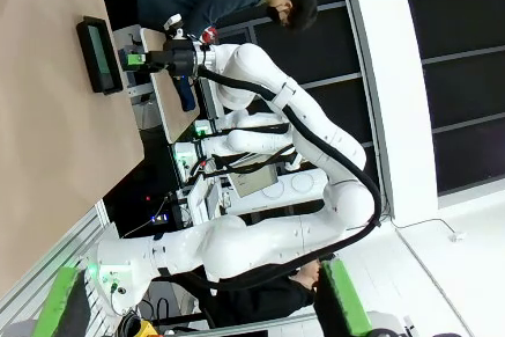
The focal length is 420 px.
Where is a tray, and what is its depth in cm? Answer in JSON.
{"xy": [82, 34], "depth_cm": 89.7}
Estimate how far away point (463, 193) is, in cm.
465.6
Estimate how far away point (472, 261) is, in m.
3.49
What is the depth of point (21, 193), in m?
0.58
